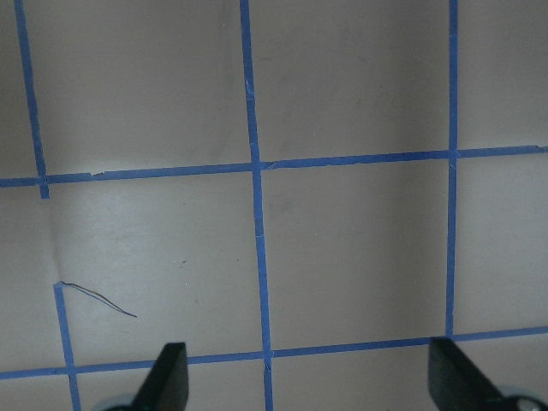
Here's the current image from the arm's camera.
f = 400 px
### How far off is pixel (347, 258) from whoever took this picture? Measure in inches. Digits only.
19.5

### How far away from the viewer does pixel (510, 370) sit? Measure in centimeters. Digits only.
53.5

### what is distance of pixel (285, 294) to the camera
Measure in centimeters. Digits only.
49.8

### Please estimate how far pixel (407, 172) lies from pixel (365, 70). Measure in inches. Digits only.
5.1

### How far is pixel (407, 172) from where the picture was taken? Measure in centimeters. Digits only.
48.1

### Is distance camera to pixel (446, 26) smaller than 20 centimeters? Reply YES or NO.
NO.

